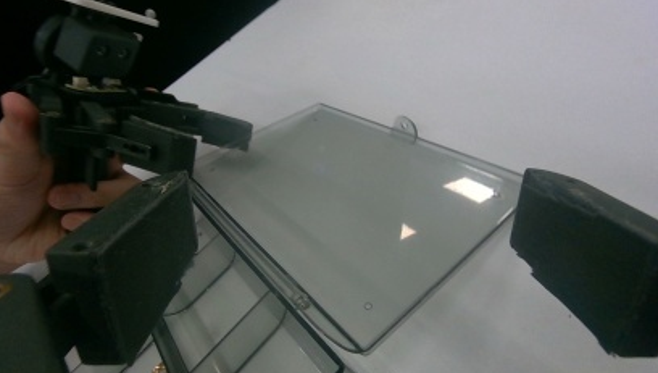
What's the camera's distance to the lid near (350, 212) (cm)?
Estimated at 21.2cm.
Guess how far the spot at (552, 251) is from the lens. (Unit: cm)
Its depth is about 8.1cm.
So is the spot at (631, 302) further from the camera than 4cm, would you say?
Yes
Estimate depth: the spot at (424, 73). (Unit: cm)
Approximately 27.2cm.
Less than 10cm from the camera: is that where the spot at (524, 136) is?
No
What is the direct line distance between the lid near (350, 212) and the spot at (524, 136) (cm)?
The distance is about 10.8cm.
